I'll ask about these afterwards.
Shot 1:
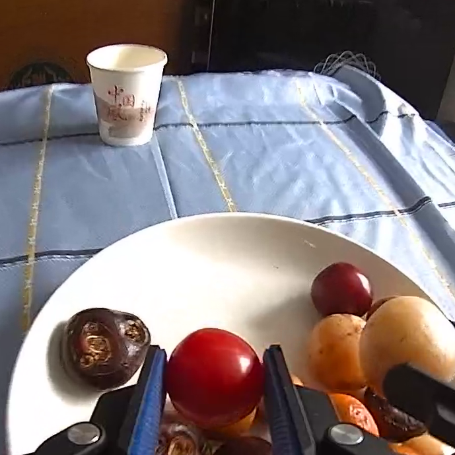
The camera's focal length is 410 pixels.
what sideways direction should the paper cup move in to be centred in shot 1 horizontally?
right
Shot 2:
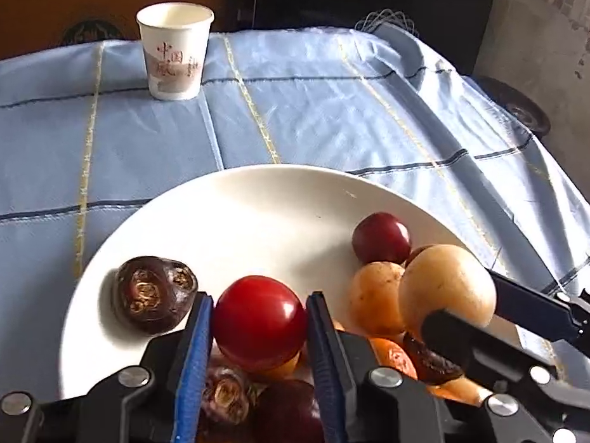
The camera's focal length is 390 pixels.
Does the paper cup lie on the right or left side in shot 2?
left
